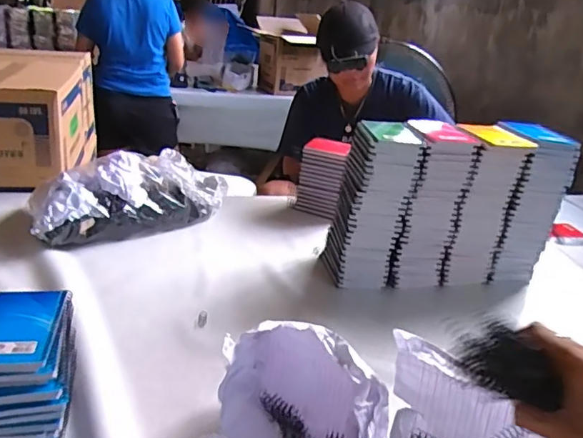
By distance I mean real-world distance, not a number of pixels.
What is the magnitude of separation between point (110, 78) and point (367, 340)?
6.759 ft

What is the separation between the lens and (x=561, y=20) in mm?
2147

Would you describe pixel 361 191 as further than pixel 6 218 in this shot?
No

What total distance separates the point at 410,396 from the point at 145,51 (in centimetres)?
221.5

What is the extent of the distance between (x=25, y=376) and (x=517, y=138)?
2.830ft

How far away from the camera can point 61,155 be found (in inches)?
50.23

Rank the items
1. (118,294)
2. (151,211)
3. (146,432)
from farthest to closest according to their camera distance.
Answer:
(151,211)
(118,294)
(146,432)

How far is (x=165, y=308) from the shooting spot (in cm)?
86.6

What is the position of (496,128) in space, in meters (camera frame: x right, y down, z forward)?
(0.397, -0.177, 1.051)

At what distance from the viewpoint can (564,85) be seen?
2.146 m

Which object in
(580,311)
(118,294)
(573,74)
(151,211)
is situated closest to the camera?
(118,294)

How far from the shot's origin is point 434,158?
932 millimetres

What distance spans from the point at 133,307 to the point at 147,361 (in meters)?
0.136

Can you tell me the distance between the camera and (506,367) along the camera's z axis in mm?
407

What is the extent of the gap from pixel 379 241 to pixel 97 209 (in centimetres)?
56.3

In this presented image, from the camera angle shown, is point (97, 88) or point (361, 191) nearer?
point (361, 191)

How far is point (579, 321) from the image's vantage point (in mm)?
980

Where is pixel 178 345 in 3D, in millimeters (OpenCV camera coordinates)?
(-170, 190, 792)

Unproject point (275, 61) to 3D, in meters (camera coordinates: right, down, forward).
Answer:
(-0.089, -0.854, 2.812)

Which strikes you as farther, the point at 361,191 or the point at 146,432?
the point at 361,191

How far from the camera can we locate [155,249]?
1.030 meters

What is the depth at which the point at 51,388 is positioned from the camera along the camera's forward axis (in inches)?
21.07

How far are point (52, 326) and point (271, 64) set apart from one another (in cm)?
250.5
